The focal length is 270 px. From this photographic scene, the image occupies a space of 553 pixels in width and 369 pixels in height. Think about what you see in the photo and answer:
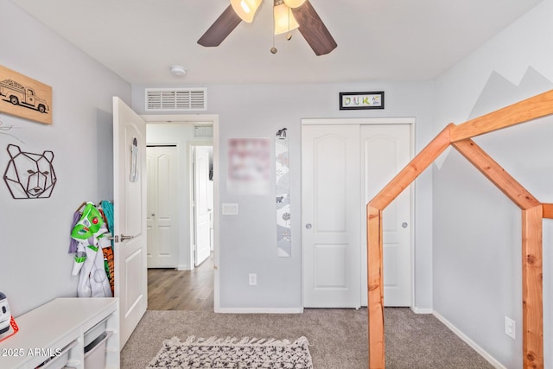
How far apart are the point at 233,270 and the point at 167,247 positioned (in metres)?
2.05

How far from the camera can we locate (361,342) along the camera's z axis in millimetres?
2318

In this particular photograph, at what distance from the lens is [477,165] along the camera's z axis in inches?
63.3

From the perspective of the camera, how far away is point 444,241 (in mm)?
2662

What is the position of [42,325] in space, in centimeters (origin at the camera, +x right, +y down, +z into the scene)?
(-129, 78, 147)

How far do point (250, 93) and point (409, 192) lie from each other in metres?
2.05

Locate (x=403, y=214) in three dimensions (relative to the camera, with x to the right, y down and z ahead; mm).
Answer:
(1402, 335, 2959)

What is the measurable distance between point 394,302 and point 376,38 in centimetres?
266

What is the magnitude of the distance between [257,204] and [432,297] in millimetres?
2130

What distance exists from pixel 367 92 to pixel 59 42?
271 cm

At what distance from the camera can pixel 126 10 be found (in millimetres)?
1682

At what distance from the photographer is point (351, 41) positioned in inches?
80.5

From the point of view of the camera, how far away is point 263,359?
6.83 ft

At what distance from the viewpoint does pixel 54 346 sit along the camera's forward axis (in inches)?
52.1

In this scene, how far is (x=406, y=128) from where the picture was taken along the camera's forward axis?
294cm

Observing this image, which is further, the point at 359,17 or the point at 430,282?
the point at 430,282

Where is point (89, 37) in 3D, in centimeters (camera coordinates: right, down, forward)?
(-138, -109, 198)

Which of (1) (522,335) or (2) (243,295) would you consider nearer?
(1) (522,335)

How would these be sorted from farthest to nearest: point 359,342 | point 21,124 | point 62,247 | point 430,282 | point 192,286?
point 192,286 → point 430,282 → point 359,342 → point 62,247 → point 21,124

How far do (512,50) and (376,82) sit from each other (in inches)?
46.0

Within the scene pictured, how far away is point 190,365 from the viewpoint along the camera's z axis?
2.01 meters

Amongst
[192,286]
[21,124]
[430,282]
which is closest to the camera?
[21,124]

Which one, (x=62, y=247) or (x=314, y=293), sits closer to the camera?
(x=62, y=247)
